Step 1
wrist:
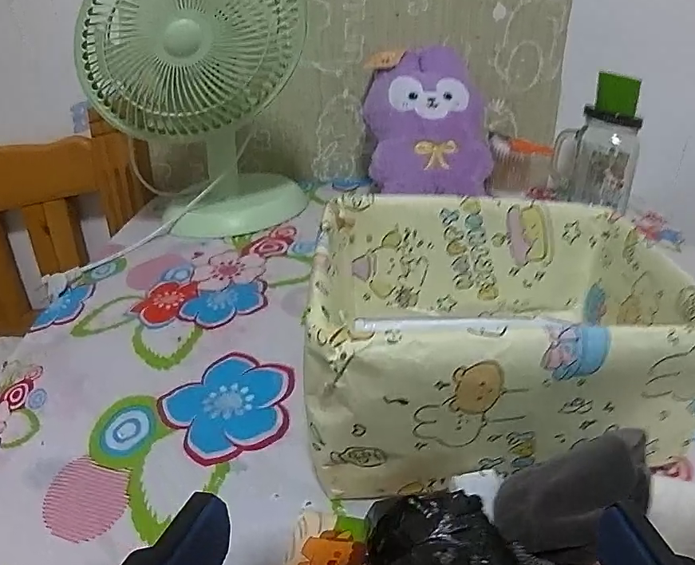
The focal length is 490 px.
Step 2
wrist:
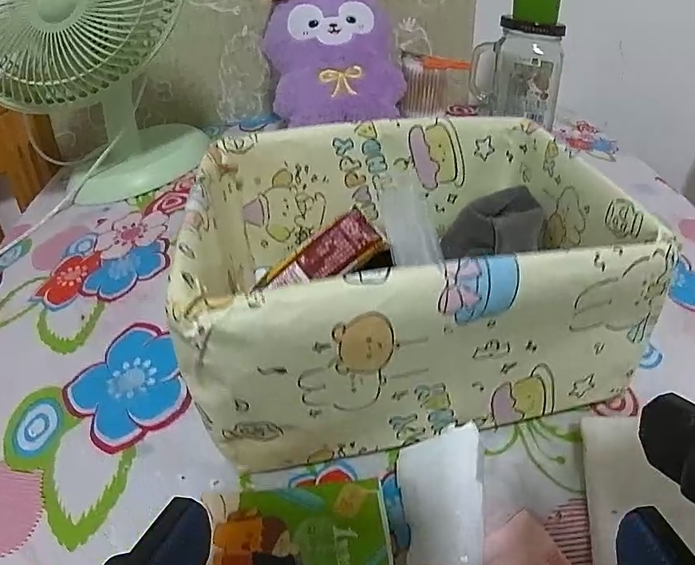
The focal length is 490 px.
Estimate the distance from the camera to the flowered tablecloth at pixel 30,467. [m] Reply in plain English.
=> It's 0.211 meters away.
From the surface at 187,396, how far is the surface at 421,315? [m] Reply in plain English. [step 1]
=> 0.163 meters or so.
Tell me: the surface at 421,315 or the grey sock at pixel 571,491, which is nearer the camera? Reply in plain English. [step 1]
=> That's the grey sock at pixel 571,491.
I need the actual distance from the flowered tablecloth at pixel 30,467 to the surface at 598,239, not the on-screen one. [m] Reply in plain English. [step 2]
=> The distance is about 0.315 meters.
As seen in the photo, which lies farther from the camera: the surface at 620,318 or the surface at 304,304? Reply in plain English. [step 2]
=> Farther: the surface at 620,318
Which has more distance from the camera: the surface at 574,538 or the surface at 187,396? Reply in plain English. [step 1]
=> I'd go with the surface at 187,396.
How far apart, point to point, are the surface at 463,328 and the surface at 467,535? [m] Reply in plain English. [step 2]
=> About 0.077 meters, straight-line.
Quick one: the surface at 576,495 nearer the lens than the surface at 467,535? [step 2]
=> No
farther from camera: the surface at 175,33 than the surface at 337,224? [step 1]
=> Yes
